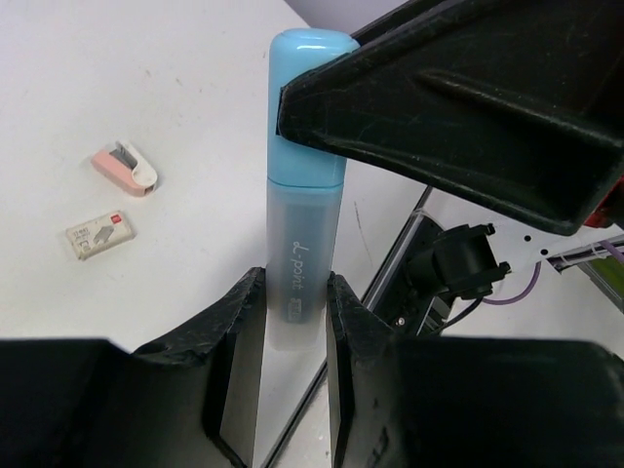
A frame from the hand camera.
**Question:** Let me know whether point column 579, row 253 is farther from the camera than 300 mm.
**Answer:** yep

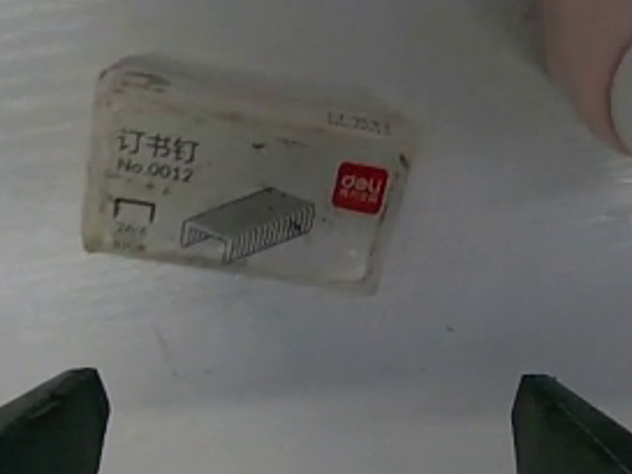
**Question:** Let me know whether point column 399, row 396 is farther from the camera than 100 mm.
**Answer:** yep

